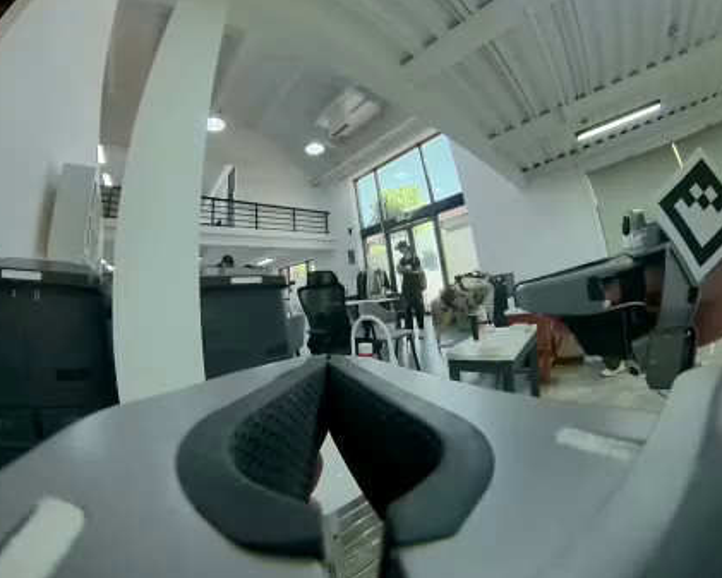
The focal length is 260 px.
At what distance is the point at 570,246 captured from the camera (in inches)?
159.96

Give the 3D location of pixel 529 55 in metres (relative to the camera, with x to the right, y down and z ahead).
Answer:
(1.531, -1.865, 1.471)

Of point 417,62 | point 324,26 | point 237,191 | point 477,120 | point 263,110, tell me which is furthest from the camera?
point 237,191

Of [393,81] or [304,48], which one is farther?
[393,81]

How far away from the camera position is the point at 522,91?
1.956m

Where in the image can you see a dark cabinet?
(38, 359)

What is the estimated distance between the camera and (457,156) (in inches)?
199.69

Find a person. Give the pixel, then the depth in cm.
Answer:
(412, 280), 410.6 cm

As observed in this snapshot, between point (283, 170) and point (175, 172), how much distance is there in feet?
22.909

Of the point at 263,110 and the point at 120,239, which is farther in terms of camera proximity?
the point at 263,110

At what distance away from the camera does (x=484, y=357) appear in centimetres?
141.8

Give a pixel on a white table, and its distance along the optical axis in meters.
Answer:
(494, 352), 1.407 meters

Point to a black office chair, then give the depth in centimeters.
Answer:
[323,306], 244.0 centimeters

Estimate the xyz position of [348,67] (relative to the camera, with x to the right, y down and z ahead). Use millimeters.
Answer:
(-44, -1428, 1302)

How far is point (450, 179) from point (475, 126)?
299.4cm

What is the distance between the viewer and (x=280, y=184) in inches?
257.93

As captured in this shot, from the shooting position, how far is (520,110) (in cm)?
232.7

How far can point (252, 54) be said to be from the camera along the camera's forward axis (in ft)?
11.028

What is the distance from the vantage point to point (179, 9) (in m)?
0.437

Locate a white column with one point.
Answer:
(167, 220)

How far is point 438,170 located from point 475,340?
5.086m

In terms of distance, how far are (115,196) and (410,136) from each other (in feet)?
23.076
